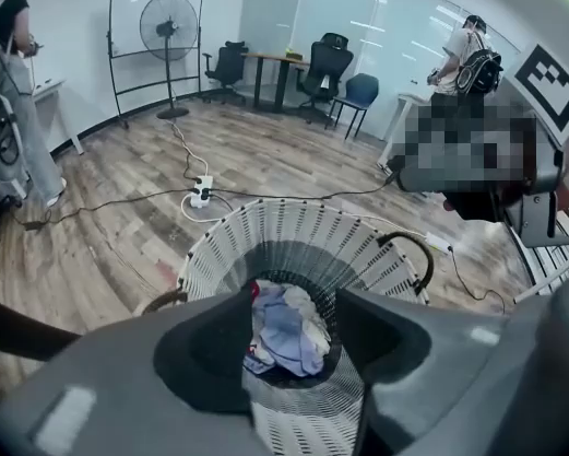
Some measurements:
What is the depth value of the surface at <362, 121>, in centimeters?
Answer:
190 centimeters
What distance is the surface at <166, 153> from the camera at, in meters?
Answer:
1.02 meters
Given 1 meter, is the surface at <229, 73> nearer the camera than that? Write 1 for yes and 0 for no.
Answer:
0
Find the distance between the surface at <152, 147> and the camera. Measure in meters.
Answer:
1.05 meters
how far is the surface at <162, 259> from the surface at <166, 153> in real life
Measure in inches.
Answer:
35 inches
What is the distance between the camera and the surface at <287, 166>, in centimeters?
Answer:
112 centimeters
